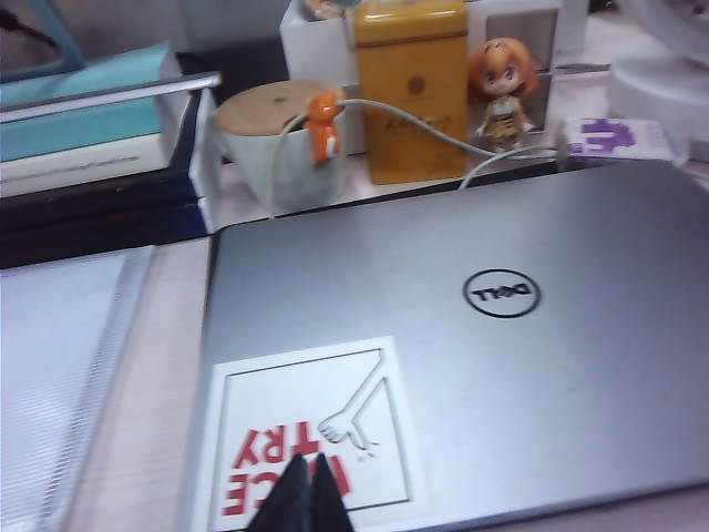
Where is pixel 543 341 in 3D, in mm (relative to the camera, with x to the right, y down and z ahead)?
(88, 37, 242)

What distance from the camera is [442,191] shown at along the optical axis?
1.343ft

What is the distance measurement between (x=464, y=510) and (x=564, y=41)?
645mm

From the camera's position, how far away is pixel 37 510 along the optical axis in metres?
0.226

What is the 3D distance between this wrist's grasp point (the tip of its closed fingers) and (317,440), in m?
0.124

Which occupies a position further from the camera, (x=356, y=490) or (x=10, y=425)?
(x=10, y=425)

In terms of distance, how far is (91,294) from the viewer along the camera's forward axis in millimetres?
353

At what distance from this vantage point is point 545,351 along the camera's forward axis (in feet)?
0.781

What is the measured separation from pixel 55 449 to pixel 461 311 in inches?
8.50

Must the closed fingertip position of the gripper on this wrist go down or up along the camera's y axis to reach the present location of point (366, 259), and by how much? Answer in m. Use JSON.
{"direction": "up", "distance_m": 0.040}

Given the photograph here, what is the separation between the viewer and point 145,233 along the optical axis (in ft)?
1.279

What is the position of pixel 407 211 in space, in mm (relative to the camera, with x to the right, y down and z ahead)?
(32, -37, 346)

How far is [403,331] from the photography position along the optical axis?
257mm

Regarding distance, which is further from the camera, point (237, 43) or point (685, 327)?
point (237, 43)

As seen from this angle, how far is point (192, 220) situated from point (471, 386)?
259 millimetres

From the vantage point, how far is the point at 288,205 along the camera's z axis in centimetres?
40.5

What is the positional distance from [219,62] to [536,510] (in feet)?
1.871

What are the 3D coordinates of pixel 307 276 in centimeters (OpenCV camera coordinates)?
(-3.2, 0.7, 30.1)

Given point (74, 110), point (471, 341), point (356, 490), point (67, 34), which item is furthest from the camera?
point (67, 34)

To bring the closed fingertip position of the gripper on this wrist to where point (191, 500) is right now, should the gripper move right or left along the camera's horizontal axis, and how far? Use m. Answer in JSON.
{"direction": "left", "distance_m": 0.058}

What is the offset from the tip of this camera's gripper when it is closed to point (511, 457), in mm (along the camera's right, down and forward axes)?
(68, 39, 103)

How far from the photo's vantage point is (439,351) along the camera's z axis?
24.4 centimetres

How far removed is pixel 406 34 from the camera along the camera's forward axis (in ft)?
1.200

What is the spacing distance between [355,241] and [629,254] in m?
0.161

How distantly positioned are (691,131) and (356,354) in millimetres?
326

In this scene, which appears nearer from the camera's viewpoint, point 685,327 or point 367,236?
point 685,327

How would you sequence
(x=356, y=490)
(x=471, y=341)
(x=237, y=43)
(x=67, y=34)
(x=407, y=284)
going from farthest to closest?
1. (x=237, y=43)
2. (x=67, y=34)
3. (x=407, y=284)
4. (x=471, y=341)
5. (x=356, y=490)
